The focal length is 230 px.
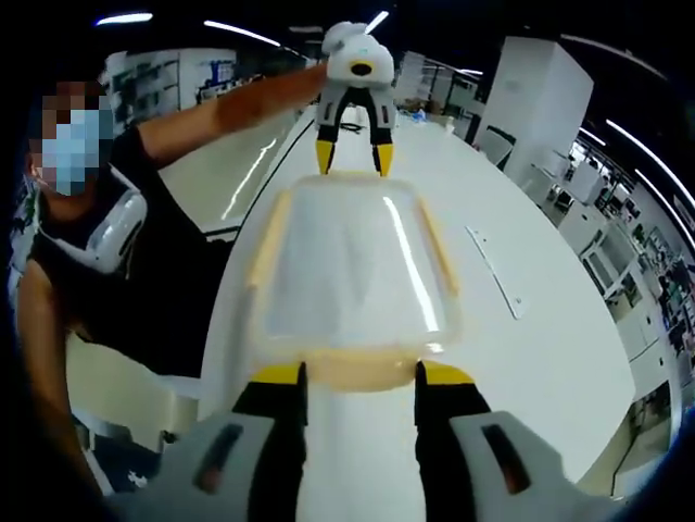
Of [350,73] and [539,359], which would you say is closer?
[350,73]

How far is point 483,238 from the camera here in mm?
561

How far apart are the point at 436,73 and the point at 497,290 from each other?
269.87 inches

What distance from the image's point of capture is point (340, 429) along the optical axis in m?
0.236

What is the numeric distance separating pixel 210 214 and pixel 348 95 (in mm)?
1947

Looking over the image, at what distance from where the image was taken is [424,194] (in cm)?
66.7

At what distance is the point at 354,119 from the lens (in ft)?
4.011

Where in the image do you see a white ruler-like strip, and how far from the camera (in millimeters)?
(494, 271), 477 millimeters

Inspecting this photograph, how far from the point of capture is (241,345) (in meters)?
0.291

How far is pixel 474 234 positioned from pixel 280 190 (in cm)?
53.5

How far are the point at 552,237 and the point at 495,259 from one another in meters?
0.468

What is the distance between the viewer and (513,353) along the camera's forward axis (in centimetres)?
33.3

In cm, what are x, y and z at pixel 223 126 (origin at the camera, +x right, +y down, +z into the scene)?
(-25.7, -25.8, 31.7)

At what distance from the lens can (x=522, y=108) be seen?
1805 millimetres

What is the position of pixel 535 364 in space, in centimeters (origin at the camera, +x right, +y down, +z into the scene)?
(34.6, 19.8, 31.8)

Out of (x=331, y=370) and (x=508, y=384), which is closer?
(x=331, y=370)

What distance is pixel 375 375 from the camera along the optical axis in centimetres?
11.4

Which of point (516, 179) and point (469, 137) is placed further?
point (469, 137)
